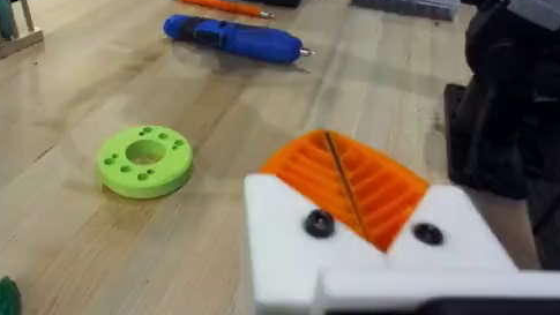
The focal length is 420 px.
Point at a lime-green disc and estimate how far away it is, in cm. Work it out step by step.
Position in the image: (143, 158)
Edges: (97, 162), (191, 162)
Apparent span = 191 − 97 = 94 px
Physical span ≈ 8.5 cm
Depth = focal length × physical span / apparent span = 420 × 8.5 / 94 = 38.0 cm
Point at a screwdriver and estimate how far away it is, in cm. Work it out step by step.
Position in the image: (261, 43)
Edges: (165, 27), (311, 52)
Apparent span = √((311 − 165)² + (52 − 27)²) = 148 px
Physical span ≈ 22.2 cm
Depth = focal length × physical span / apparent span = 420 × 22.2 / 148 = 63.0 cm
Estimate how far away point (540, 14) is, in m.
0.35
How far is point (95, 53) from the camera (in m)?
0.60
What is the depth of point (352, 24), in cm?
73.5
